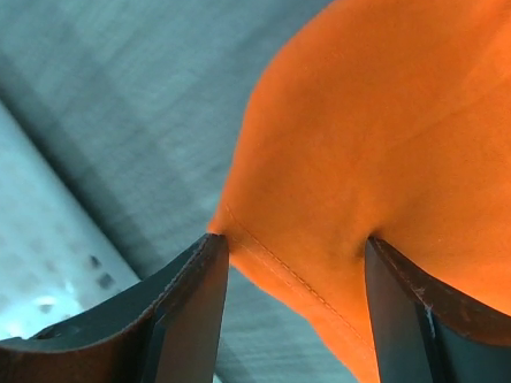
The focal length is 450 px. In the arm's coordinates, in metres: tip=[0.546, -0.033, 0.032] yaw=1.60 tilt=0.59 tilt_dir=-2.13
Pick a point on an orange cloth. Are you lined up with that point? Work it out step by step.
Orange cloth: pixel (470, 113)
Going straight down, the gripper lands at: (303, 234)
Gap right in the picture ≈ 0.044 m
Gap up in the picture ≈ 0.051 m
Picture right, in the arm's axes = (cos(yaw), sin(yaw)) = (cos(1.60), sin(1.60)) = (-0.029, 1.000)
Picture up, in the arm's axes = (-sin(yaw), cos(yaw)) = (-1.000, -0.029)
Move = gap right * picture right + gap up * picture up = 0.044 * (-0.029, 1.000) + 0.051 * (-1.000, -0.029) = (-0.052, 0.043) m
Goal = tip + move = (0.546, -0.033) + (-0.052, 0.043) = (0.494, 0.010) m
Length of the move = sqrt((-0.052)^2 + 0.043^2) = 0.067 m
Lined up (within 0.02 m)? 0.067 >= 0.02, so no
